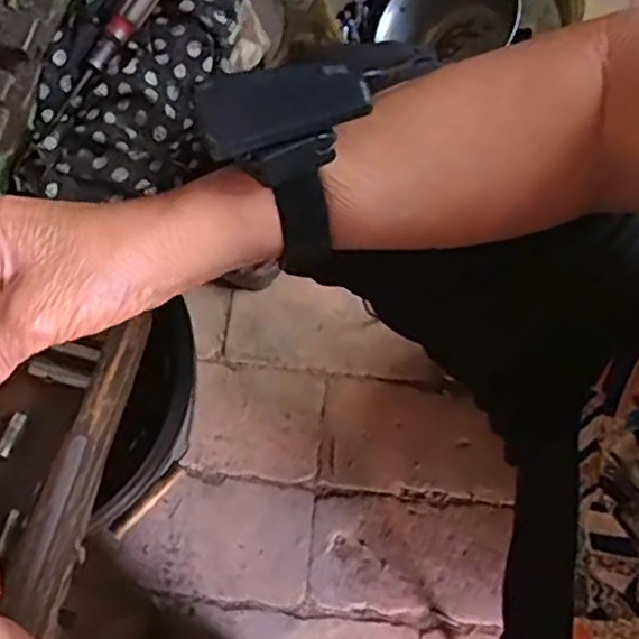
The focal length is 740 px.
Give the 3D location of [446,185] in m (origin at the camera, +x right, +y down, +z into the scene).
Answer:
(0.055, -0.059, 0.321)

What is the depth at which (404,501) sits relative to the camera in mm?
794

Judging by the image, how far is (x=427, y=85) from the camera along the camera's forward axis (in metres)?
0.323

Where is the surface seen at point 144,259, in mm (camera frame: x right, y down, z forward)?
(-73, -25, 303)

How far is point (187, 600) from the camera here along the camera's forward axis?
749 millimetres

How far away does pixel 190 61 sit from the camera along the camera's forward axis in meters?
0.455

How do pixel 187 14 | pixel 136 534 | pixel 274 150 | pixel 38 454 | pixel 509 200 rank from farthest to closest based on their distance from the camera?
1. pixel 136 534
2. pixel 187 14
3. pixel 38 454
4. pixel 509 200
5. pixel 274 150

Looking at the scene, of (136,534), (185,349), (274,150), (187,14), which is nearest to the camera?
(274,150)

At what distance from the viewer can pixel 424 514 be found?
790 millimetres

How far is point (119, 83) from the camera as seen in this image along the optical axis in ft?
1.424

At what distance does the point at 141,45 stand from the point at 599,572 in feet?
1.274

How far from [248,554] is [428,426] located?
0.232 m

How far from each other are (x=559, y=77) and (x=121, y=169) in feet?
0.834

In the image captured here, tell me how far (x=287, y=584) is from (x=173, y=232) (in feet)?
1.792

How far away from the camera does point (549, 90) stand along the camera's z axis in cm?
31.3

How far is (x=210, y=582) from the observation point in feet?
2.476

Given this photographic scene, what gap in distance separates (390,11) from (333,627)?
642 mm

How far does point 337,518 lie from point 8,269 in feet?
1.824

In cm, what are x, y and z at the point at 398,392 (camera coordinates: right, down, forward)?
(8.6, 7.9, 81.9)

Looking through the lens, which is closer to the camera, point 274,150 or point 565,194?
point 274,150

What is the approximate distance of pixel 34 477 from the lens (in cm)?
39.6

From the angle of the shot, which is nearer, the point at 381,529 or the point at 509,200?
the point at 509,200

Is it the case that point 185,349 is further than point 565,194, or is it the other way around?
point 185,349
